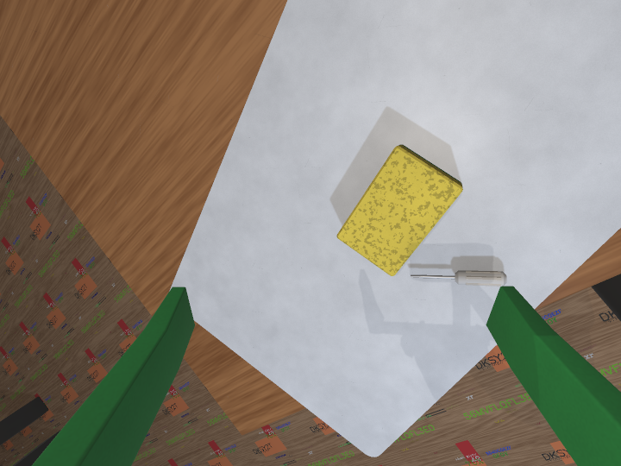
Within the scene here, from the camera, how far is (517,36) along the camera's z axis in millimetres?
293

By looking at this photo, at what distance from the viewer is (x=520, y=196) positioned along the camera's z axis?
0.324 meters

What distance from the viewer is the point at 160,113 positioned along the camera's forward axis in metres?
0.440

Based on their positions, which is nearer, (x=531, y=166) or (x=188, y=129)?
(x=531, y=166)

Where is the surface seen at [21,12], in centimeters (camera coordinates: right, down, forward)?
(-38.7, -29.6, 47.4)

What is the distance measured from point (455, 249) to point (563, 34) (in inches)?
7.82

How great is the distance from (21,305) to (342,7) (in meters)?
2.596

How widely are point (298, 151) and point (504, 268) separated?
0.243 metres

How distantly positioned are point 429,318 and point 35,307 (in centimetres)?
245.1

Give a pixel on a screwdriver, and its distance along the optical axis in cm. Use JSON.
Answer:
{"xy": [473, 278], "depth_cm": 34.5}

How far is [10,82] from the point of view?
1.700 feet

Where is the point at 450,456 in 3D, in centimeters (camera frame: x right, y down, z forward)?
(53.5, 85.2, 134.9)

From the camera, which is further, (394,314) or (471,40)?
(394,314)

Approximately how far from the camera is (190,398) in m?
1.804

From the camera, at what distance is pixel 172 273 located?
510 millimetres

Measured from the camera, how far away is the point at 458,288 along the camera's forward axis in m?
0.368

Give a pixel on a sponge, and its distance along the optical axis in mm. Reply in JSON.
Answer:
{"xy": [398, 209], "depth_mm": 338}

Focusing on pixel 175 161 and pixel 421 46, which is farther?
pixel 175 161

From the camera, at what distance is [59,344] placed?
209.7cm
